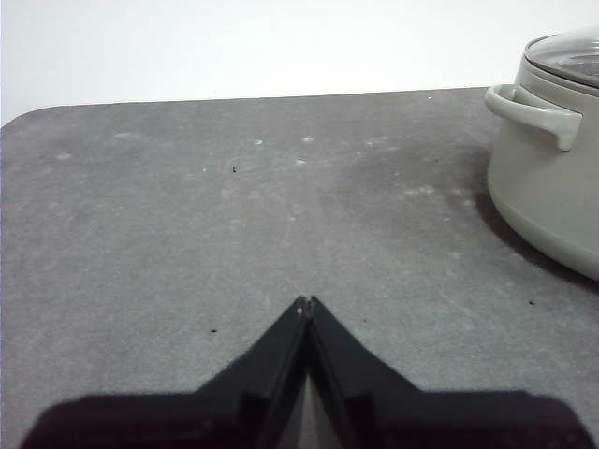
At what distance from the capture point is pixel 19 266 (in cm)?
34.3

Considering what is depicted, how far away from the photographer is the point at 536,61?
30.6cm

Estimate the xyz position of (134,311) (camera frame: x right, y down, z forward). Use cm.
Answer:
(-12.0, 6.0, 29.8)

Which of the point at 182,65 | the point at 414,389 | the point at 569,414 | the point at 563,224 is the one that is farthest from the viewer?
the point at 182,65

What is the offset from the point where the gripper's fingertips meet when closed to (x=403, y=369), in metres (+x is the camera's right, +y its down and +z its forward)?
(0.058, 0.060, 0.123)

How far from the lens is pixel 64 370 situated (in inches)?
10.11

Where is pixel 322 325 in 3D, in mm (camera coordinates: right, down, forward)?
(4, 26, 108)

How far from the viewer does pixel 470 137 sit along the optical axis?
0.560m

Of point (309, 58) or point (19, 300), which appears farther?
point (309, 58)

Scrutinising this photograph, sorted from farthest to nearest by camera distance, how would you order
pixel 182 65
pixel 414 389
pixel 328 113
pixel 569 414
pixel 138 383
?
pixel 182 65
pixel 328 113
pixel 138 383
pixel 414 389
pixel 569 414

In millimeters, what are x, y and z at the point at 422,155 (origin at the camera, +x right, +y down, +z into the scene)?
(140, -84, 513)

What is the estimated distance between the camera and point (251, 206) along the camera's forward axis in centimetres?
41.8

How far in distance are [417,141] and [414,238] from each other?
0.222m

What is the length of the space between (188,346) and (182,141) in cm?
35.8

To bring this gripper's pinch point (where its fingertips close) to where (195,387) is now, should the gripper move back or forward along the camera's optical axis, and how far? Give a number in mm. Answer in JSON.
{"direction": "forward", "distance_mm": 113}

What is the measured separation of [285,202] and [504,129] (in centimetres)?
20.4

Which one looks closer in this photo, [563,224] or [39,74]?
[563,224]

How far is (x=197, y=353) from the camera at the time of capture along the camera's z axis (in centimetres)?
26.6

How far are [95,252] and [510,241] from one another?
1.145 feet

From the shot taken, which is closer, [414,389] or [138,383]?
[414,389]

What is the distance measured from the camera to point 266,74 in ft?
2.340

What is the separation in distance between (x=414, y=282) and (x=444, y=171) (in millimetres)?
201

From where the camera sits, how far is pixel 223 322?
0.944 feet

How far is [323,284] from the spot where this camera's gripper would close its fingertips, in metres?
0.187

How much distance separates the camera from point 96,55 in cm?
67.3

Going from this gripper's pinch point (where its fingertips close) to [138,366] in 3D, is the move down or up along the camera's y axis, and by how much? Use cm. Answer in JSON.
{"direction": "down", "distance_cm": 5.9}

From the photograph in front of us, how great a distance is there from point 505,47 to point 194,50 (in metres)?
0.523
